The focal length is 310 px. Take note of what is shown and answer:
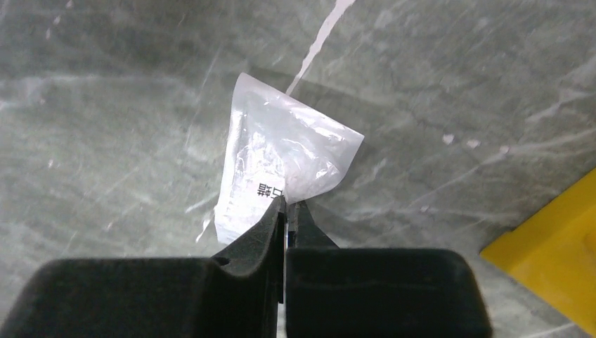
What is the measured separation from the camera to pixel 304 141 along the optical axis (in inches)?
5.51

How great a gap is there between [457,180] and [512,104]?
38 mm

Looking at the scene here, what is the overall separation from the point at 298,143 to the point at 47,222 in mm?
172

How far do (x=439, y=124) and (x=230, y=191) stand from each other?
0.10 meters

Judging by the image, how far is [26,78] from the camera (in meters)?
0.15

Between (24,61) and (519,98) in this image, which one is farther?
(24,61)

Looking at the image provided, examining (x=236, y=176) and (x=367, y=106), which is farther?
(x=236, y=176)

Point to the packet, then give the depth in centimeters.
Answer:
(281, 158), 14.5 centimeters

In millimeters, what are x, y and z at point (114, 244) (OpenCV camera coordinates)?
(-118, 48, 188)

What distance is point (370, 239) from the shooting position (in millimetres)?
158

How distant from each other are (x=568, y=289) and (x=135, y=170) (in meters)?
0.22

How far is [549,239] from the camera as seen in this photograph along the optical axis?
12.9cm

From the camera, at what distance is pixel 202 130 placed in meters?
0.15

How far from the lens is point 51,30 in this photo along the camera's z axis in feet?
0.47

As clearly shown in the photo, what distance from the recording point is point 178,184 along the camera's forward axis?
163mm

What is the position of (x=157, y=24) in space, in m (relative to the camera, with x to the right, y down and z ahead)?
(-0.064, -0.063, 0.134)

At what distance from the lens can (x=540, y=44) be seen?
115 mm

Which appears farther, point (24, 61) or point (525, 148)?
point (24, 61)
